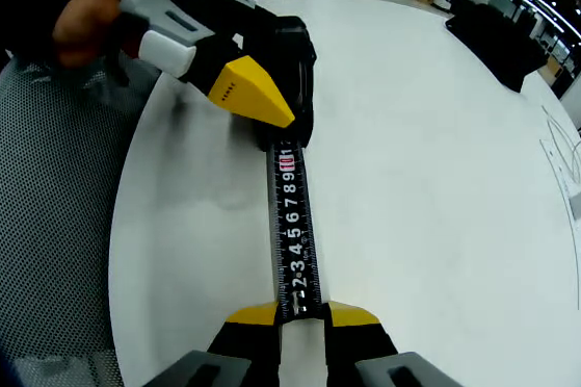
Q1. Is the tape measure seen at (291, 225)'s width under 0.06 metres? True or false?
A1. True.

